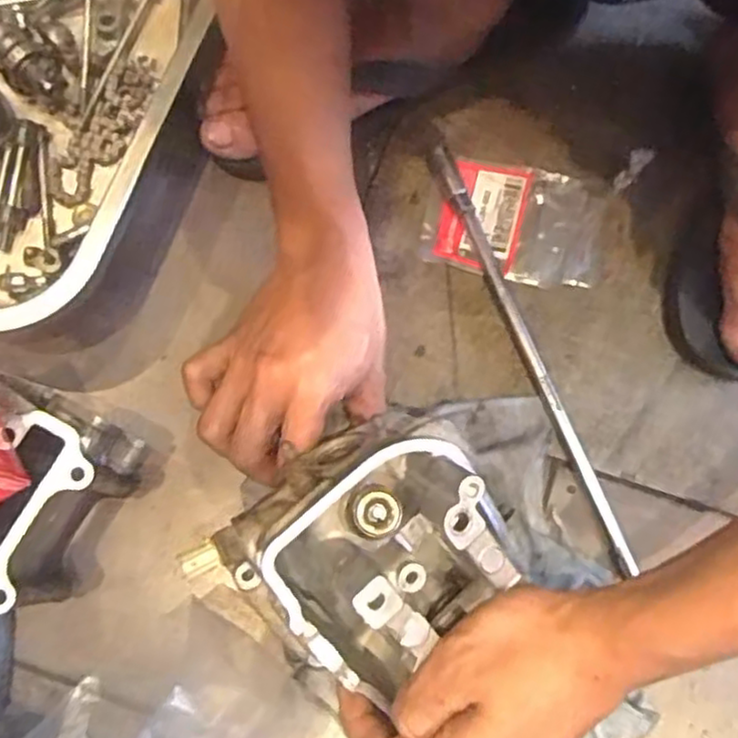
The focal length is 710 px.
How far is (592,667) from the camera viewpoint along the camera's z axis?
0.920 ft

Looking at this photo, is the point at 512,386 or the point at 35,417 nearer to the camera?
the point at 35,417

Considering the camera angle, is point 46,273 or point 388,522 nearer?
point 388,522

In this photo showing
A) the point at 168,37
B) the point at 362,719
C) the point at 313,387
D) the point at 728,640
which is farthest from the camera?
the point at 168,37

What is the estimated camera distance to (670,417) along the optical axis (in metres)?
0.429

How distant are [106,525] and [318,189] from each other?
22.5cm

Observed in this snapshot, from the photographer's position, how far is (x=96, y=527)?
407 mm

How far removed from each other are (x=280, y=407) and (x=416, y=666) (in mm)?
142

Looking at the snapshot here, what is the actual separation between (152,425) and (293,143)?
184 millimetres

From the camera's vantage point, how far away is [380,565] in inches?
11.62

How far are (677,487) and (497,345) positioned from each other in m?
0.133

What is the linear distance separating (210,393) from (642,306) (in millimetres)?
269

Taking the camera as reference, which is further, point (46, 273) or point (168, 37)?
point (168, 37)

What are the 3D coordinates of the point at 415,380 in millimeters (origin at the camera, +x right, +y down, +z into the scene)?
(28, 7, 428)

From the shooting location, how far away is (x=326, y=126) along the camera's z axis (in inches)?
14.77

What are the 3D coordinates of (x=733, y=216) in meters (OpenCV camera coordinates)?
(0.216, -0.090, 0.420)

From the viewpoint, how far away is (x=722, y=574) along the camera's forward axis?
25.8cm

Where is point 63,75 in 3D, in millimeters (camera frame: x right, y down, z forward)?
(-201, -194, 467)

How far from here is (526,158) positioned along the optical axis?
1.520 ft

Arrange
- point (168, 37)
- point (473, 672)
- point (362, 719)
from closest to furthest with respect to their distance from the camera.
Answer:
point (473, 672) → point (362, 719) → point (168, 37)

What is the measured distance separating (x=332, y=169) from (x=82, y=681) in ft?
1.009

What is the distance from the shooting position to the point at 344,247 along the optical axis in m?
0.381

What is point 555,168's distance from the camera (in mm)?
460
